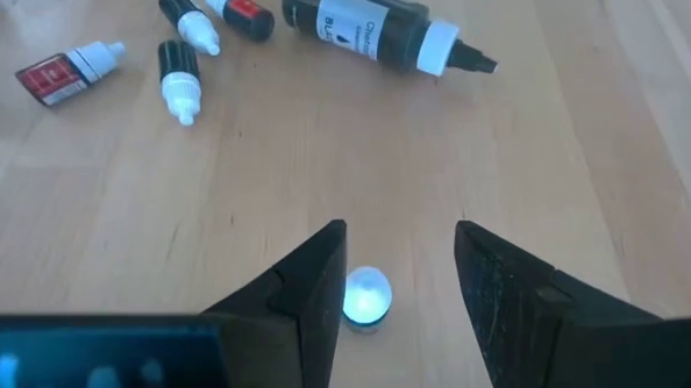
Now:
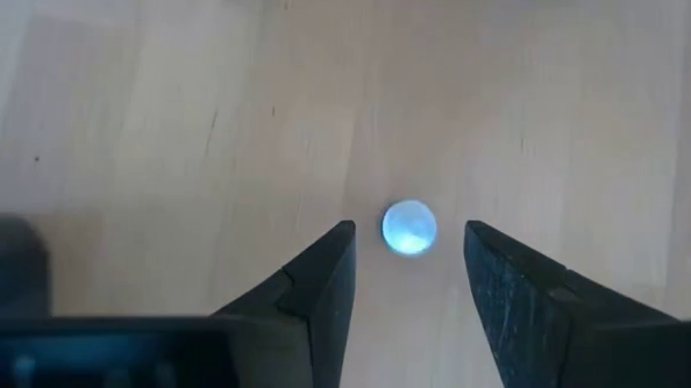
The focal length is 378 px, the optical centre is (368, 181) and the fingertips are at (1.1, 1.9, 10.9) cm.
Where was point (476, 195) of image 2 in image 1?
[427, 269]
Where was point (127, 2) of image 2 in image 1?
[102, 145]
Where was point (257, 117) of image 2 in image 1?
[217, 223]
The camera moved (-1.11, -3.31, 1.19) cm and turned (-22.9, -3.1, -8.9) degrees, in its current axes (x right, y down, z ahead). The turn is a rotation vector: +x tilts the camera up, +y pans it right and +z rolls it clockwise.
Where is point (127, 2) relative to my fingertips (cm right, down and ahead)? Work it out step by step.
In image 1: (102, 145)
Lens distortion: small
Without the rotation = (102, 145) rotated by (22.9, 3.1, 8.9) degrees = (116, -65)
Shift in y = -65 − 2 = -67 px
Pixels from centre = -65 − 181 = -246 px
Depth = (focal length × move down − pixels from centre × move ahead) ÷ shift = (378 × (-3.31) − (-246) × 1.19) ÷ (-67) = (-1251.18 − (-292.74)) ÷ (-67) = -958.44 ÷ (-67) = 14.3 cm
Right of the camera ≈ -9.3 cm
Down from the camera ≈ -6.9 cm
Offset = (right, down, depth) − fingertips = (-9.3, -6.9, 14.3) − (1.1, 1.9, 10.9) = (-10.4, -8.8, 3.4) cm
Would the fingertips close on that exact spot? no
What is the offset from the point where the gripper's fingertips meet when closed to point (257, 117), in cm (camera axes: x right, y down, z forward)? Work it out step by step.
In image 1: (217, 223)
Lens distortion: small
Without the rotation = (217, 223) rotated by (22.9, 3.1, 8.9) degrees = (241, 46)
Shift in y = 46 − 117 = -71 px
Pixels from centre = 46 − 181 = -135 px
Depth = (focal length × move down − pixels from centre × move ahead) ÷ shift = (378 × (-3.31) − (-135) × 1.19) ÷ (-71) = (-1251.18 − (-160.65)) ÷ (-71) = -1090.53 ÷ (-71) = 15.4 cm
Right of the camera = (x − centre x) × depth ÷ focal length = (257 − 368) × 15.4 ÷ 378 = -4.5 cm
Down from the camera = (y − centre y) × depth ÷ focal length = (117 − 181) × 15.4 ÷ 378 = -2.6 cm
Offset = (right, down, depth) − fingertips = (-4.5, -2.6, 15.4) − (1.1, 1.9, 10.9) = (-5.6, -4.5, 4.5) cm
Would the fingertips close on that exact spot? no
